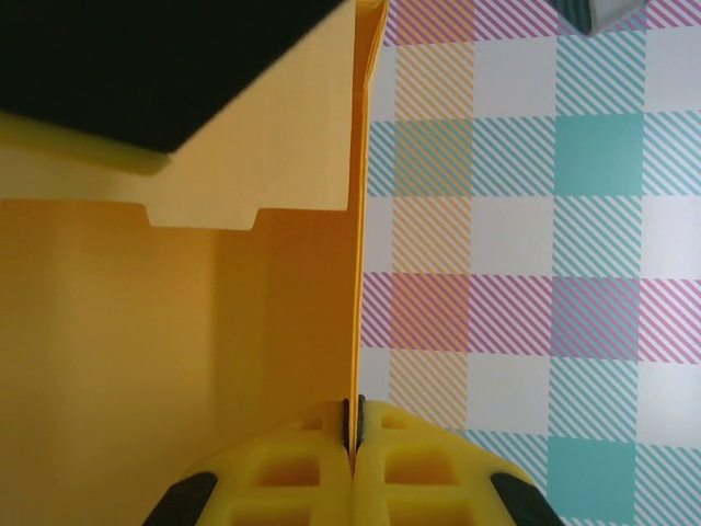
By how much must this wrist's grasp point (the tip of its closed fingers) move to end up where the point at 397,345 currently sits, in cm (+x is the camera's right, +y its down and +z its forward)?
(5.8, 5.9, 40.4)

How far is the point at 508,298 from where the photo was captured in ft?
1.557

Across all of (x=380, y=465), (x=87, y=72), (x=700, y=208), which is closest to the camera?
(x=87, y=72)

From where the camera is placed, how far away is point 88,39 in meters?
0.036

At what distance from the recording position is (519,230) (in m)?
0.472

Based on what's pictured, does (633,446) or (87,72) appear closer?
(87,72)

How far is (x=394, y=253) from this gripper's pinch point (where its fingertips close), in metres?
0.411

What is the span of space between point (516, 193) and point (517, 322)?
0.142m

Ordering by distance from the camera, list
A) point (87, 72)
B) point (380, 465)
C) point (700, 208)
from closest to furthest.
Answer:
point (87, 72)
point (380, 465)
point (700, 208)

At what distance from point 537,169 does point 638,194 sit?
10.5cm

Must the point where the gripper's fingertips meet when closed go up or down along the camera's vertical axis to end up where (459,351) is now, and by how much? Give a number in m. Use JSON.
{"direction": "down", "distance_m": 0.063}

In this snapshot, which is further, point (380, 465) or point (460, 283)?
point (460, 283)

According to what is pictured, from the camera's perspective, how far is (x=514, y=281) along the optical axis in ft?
1.553

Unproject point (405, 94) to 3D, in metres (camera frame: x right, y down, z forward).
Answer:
(0.069, -0.195, 0.493)

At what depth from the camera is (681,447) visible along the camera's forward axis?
44.2 centimetres

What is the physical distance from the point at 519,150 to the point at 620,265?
0.162 meters

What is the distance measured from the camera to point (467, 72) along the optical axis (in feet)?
1.578

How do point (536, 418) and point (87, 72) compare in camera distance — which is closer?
point (87, 72)

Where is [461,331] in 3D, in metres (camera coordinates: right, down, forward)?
(0.131, 0.075, 0.484)

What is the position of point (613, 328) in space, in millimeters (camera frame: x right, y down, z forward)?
(286, 68, 454)

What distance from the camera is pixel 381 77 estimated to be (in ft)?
1.632

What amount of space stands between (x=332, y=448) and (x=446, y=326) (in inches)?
17.14

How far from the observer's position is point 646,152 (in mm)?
447

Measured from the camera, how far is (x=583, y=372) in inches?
18.12

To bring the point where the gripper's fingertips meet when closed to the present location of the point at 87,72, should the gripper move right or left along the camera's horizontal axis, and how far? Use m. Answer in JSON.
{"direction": "left", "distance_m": 0.025}

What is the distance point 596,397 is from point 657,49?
0.371m

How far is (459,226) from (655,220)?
20.0 centimetres
